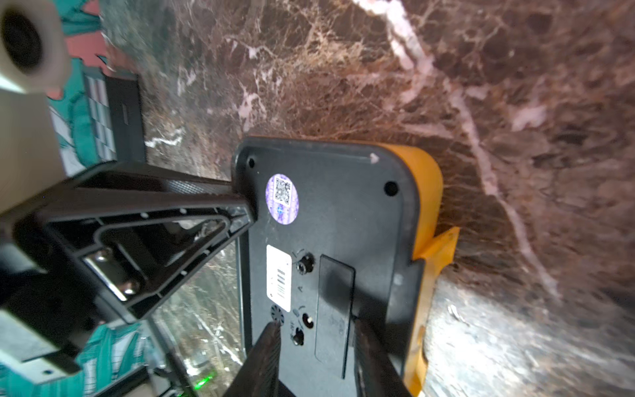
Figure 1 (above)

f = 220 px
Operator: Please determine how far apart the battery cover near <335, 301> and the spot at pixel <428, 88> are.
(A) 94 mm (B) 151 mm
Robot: A
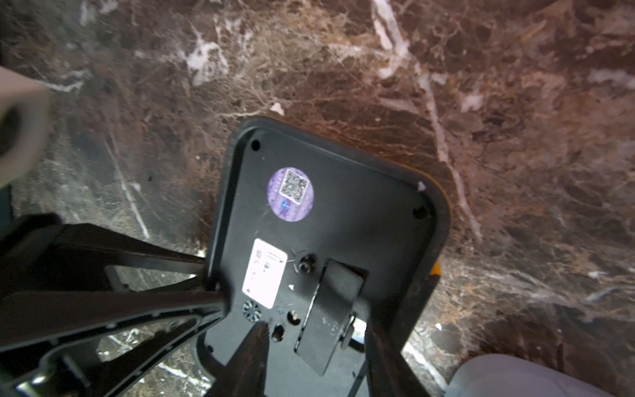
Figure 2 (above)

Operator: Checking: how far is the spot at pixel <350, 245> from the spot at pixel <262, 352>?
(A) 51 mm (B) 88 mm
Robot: A
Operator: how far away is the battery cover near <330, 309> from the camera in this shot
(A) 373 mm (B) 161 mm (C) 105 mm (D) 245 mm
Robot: C
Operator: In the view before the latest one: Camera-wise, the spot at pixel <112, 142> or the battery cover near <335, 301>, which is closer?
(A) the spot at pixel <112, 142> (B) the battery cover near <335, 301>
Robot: B
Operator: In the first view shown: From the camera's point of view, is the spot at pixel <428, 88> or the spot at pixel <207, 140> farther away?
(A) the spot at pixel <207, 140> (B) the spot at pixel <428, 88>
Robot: A
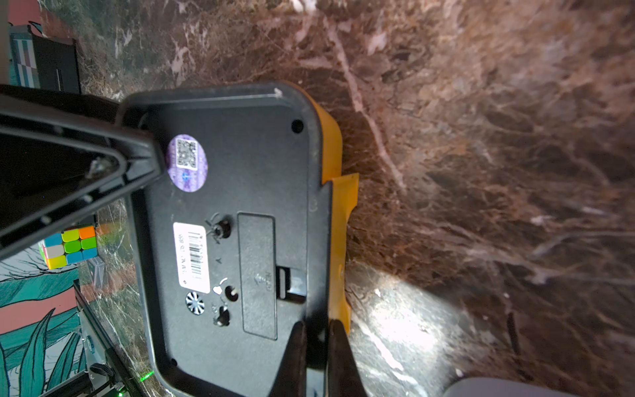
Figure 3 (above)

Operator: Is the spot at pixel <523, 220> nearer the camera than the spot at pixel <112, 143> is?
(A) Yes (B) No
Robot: A
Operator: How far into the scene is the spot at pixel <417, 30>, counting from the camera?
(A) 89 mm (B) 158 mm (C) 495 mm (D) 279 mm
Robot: A
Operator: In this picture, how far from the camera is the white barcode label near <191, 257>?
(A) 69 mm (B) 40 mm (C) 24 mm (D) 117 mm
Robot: D
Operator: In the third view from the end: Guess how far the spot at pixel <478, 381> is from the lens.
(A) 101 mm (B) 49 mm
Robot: A
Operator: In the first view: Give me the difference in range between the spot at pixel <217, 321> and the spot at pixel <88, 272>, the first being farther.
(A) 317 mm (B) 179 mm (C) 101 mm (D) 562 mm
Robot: B
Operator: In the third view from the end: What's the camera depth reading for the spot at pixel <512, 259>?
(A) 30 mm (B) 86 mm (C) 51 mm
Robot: B
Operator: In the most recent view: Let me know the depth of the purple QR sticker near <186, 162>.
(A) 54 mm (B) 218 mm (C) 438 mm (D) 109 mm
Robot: D
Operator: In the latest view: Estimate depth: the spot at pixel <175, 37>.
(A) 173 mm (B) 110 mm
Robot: A
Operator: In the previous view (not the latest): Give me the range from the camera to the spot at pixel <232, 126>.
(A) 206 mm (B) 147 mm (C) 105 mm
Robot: B
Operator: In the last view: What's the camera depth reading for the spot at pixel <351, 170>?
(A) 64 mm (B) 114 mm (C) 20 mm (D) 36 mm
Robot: B
